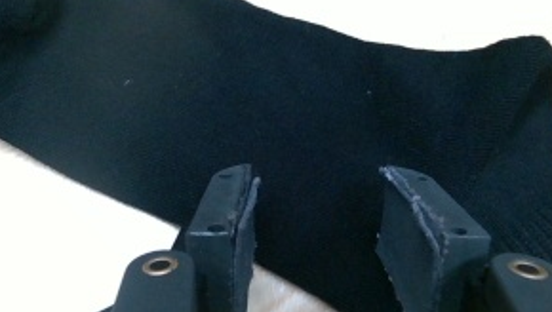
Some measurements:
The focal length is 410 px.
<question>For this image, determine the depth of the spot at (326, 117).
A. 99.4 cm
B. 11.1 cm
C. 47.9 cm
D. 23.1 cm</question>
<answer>B. 11.1 cm</answer>
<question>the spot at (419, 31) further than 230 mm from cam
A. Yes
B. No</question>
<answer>B. No</answer>
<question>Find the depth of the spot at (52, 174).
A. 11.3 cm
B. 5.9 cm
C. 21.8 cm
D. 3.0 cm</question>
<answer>A. 11.3 cm</answer>
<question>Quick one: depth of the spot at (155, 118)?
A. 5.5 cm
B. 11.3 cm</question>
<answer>B. 11.3 cm</answer>
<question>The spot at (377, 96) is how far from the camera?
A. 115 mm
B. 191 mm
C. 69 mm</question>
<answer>A. 115 mm</answer>
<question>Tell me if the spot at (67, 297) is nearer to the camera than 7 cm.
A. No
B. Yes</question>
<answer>A. No</answer>
